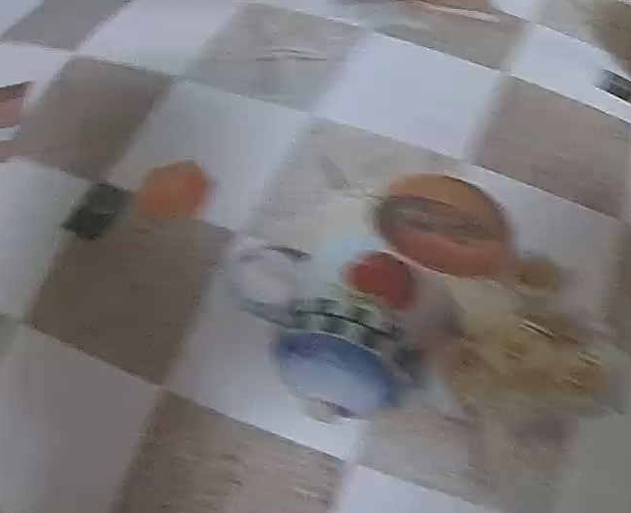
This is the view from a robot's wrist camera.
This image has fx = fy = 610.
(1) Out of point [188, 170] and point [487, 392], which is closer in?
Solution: point [487, 392]
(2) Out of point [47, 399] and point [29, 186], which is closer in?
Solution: point [47, 399]
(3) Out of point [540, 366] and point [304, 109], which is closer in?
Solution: point [540, 366]
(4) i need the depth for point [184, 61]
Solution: 10.8 in
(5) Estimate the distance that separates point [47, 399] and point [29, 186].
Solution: 3.8 in
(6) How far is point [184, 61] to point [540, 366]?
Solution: 8.3 in
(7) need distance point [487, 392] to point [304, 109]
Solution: 5.5 in
